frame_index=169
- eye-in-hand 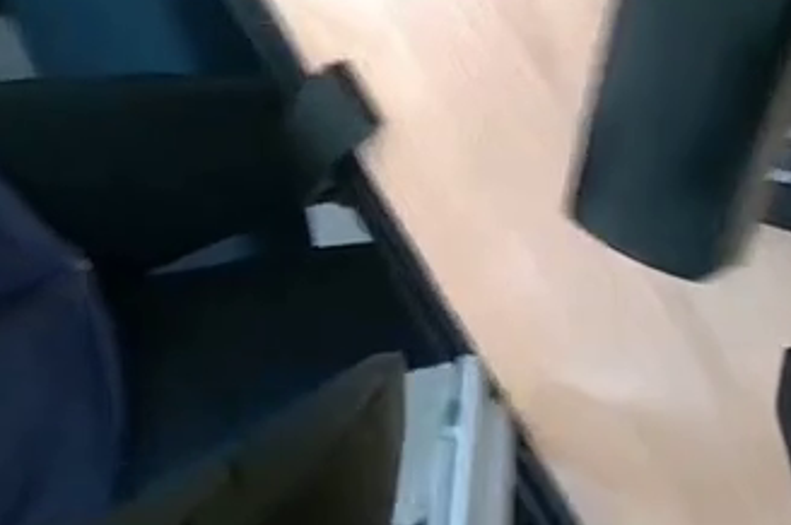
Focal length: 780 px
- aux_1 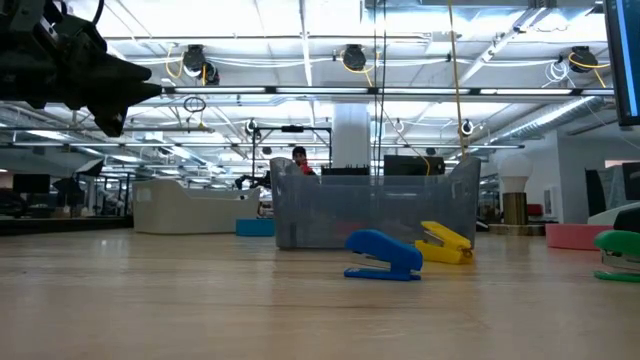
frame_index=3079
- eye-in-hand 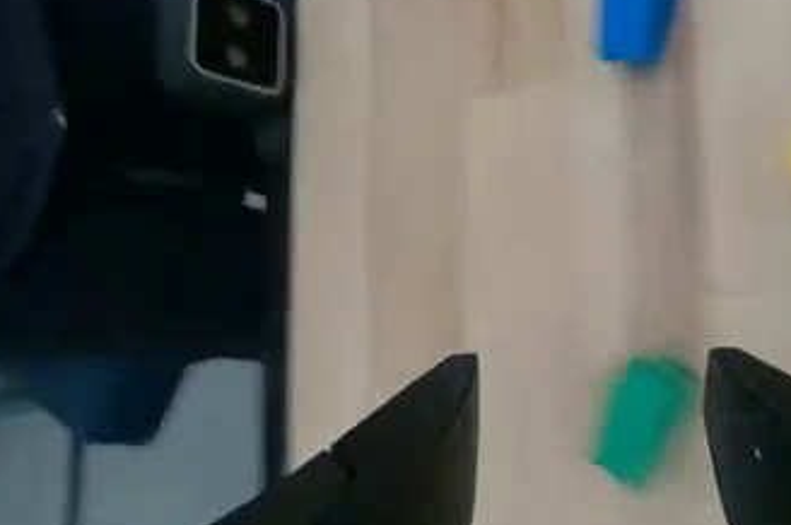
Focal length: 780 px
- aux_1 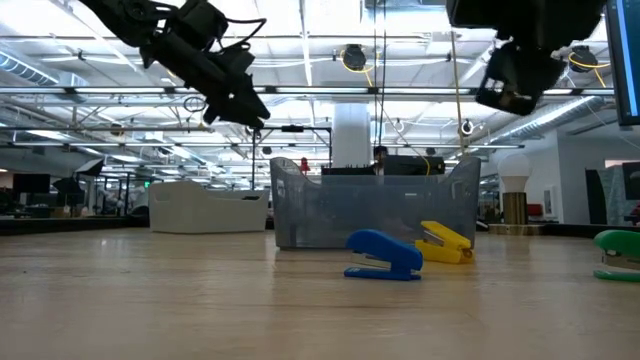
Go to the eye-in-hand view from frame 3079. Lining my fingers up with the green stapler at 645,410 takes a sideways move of 3 cm to the right.
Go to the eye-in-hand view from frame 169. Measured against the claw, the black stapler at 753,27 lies right.
